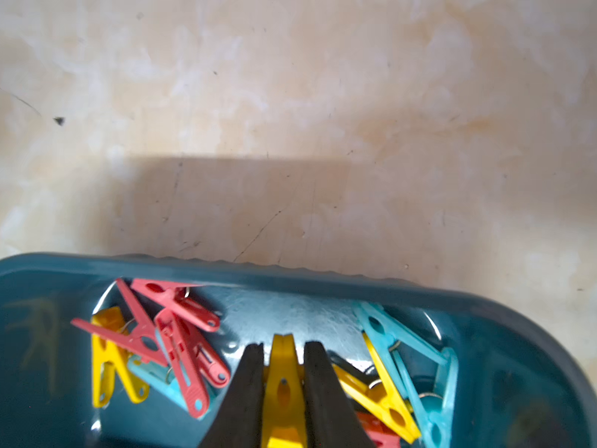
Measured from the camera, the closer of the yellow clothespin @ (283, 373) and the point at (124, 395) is the yellow clothespin @ (283, 373).
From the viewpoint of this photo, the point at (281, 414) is 6.9 centimetres away.
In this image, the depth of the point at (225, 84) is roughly 14.9 centimetres.
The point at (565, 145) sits 14.7 centimetres from the camera.
